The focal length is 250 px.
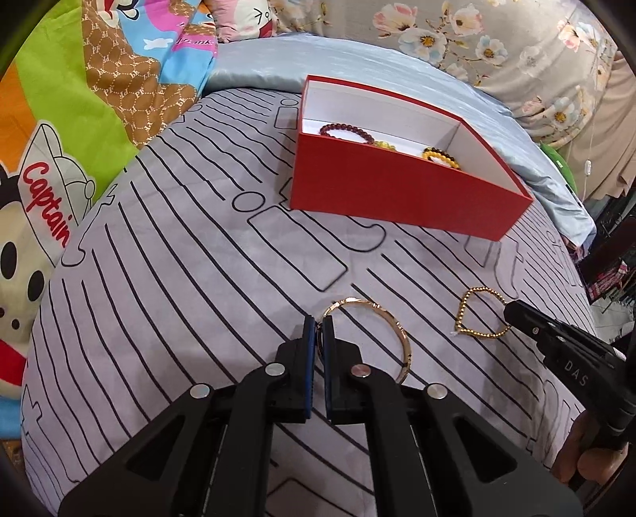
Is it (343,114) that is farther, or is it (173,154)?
(343,114)

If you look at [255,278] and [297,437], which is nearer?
[297,437]

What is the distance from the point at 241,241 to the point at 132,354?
0.10 meters

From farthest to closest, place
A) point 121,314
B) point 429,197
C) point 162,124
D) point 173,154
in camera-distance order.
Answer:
point 162,124 > point 173,154 > point 429,197 > point 121,314

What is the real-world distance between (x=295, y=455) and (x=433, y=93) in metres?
0.72

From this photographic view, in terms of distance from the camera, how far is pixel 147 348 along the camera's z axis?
10.9 cm

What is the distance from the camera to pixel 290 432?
10.3cm

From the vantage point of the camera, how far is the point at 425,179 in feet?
0.52

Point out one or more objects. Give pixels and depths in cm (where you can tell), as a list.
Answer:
- striped bed cover [166,278]: 13.5 cm
- red box [397,195]: 17.3 cm
- gold bangle [391,327]

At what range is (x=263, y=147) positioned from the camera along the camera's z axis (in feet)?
0.75

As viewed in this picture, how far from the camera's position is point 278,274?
0.505 feet

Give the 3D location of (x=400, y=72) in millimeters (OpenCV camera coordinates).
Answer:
(253, -574, 561)

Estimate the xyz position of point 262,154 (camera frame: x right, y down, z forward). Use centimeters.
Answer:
(-5.5, -10.4, 22.3)

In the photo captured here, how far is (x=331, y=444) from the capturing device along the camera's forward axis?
10.1 centimetres

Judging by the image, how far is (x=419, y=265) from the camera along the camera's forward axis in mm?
179

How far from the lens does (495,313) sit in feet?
0.54

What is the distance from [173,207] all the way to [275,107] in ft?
0.75

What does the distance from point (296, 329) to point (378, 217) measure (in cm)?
11.2
